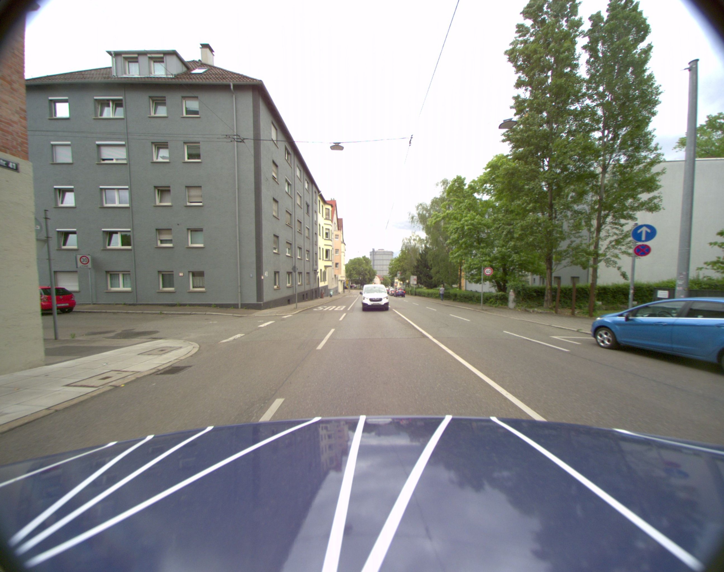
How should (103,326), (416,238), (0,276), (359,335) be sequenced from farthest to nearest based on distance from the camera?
(416,238)
(103,326)
(359,335)
(0,276)

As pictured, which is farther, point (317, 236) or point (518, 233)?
point (317, 236)

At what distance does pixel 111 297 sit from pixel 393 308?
61.5ft

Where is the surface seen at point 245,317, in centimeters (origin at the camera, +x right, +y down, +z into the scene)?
(-654, 157, 1414)

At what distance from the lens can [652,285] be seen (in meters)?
18.5

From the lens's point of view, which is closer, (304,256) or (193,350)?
(193,350)

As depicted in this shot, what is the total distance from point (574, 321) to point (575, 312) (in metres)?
1.60

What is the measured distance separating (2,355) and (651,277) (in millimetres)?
35273

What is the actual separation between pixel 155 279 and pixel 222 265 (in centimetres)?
441

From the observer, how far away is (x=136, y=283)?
632 inches

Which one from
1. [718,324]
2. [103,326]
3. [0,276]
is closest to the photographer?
[0,276]

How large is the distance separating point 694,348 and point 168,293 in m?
21.9

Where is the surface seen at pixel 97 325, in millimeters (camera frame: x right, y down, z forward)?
(-11502, 1595, 11011)

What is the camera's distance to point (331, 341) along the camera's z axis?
8.11 meters

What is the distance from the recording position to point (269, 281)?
1714 cm

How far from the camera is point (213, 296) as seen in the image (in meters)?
16.1

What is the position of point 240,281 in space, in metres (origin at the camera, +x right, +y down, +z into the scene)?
(-7.72, -0.48, 15.92)

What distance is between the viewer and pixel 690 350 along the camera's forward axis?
5015mm

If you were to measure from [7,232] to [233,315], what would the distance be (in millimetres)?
10205

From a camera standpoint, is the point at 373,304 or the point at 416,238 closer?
the point at 373,304

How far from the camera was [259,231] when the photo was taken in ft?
51.6

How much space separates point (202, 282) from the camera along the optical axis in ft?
53.6

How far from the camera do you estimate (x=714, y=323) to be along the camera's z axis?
497cm
